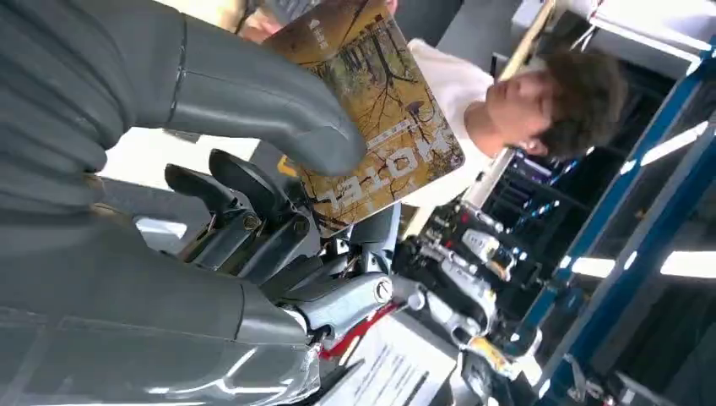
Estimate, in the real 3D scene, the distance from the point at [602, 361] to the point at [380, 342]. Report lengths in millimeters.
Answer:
Close to 3556 mm.
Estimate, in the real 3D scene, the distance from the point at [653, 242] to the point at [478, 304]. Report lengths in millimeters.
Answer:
Close to 2780 mm.
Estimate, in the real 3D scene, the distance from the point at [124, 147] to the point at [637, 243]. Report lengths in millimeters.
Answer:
Close to 4314 mm.
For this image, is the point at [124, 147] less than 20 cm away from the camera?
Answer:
Nope
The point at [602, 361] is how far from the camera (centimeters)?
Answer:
It's 340.4 cm away.
